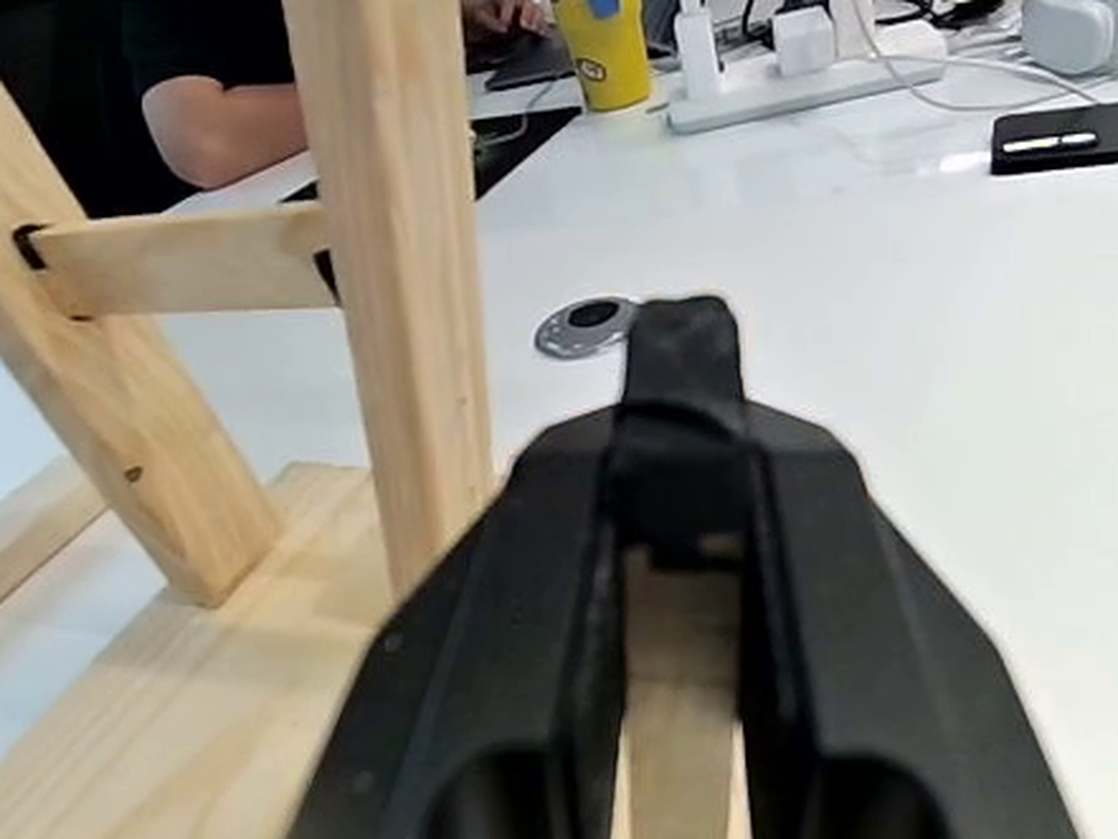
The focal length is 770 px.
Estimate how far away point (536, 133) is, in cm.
72.7
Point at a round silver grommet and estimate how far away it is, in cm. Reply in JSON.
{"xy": [594, 325], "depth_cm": 39.7}
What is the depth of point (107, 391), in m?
0.23
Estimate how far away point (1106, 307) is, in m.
0.31
